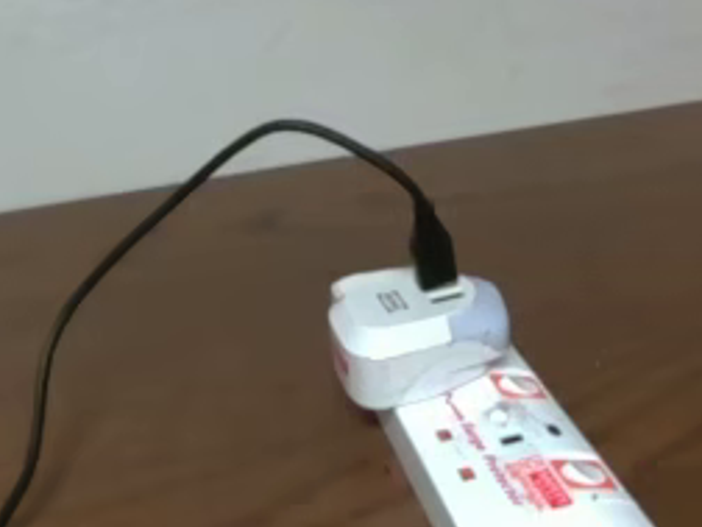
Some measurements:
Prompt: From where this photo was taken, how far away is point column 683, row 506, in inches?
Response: It's 12.9 in away.

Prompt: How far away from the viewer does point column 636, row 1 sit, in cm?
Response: Its depth is about 65.6 cm.

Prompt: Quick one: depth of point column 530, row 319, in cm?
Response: It's roughly 44.6 cm from the lens.

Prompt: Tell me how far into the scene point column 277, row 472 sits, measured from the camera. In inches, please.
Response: I'd say 14.2 in.

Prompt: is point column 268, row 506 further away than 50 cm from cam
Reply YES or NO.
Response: NO

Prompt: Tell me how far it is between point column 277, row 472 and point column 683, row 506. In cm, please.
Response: My estimate is 15.4 cm.

